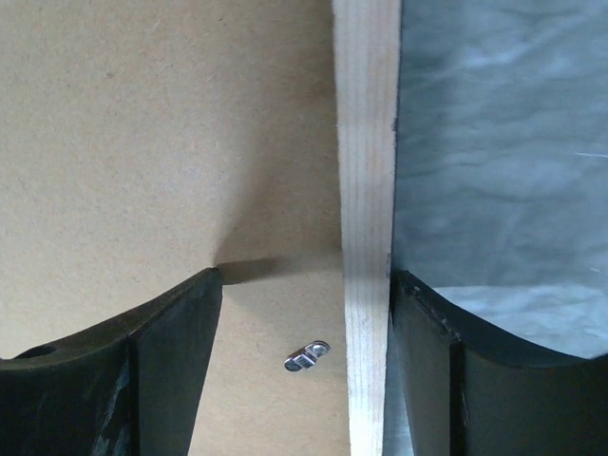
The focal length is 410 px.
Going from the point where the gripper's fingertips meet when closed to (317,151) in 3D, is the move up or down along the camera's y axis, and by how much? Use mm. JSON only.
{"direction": "up", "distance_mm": 41}

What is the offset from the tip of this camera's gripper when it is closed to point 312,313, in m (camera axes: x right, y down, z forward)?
(0.003, 0.015, 0.010)

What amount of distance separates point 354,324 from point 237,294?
0.157 ft

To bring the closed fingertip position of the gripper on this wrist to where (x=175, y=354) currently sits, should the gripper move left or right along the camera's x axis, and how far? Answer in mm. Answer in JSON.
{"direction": "left", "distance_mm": 33}

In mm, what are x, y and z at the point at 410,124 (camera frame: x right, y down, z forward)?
(31, -30, 118)

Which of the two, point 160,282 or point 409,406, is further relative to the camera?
point 160,282

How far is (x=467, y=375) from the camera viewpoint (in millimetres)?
70

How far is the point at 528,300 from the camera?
143 millimetres

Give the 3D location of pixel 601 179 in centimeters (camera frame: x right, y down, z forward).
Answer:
(8.6, -1.4, 11.4)

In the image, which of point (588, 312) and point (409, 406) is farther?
point (588, 312)

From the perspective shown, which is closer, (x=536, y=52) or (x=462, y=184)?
(x=536, y=52)

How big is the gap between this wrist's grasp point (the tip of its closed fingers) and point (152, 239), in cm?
5.9

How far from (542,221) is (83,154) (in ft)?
0.504

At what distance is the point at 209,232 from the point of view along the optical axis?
5.89 inches

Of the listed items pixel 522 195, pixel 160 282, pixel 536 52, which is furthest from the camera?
pixel 160 282

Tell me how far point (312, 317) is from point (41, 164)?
0.372ft

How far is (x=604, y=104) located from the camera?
103 millimetres

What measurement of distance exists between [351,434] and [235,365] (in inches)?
2.36

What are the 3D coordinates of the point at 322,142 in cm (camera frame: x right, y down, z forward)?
(0.6, -2.6, 12.3)

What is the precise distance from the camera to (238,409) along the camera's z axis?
0.205m

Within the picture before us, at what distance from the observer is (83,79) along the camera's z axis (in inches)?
5.07

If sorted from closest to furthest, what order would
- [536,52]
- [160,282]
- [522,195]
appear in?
[536,52] < [522,195] < [160,282]

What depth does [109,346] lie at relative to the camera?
79 millimetres

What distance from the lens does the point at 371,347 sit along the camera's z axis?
0.486 ft

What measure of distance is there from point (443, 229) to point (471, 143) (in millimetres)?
31

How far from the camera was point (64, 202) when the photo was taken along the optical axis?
0.157 metres

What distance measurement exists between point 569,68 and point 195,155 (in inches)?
4.30
